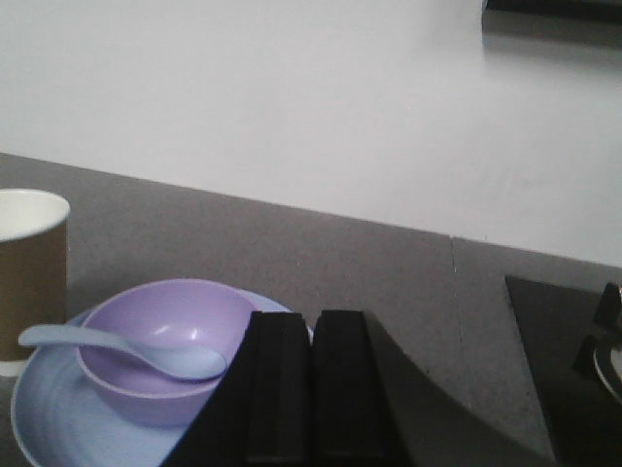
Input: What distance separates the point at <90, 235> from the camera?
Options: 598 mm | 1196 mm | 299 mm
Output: 598 mm
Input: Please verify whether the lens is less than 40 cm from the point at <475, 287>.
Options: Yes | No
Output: No
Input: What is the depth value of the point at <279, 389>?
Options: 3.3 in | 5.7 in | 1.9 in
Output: 3.3 in
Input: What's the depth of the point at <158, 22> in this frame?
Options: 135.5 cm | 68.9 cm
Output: 68.9 cm
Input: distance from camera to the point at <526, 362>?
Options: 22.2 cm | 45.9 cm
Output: 45.9 cm
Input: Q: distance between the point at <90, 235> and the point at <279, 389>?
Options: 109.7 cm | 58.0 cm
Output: 58.0 cm
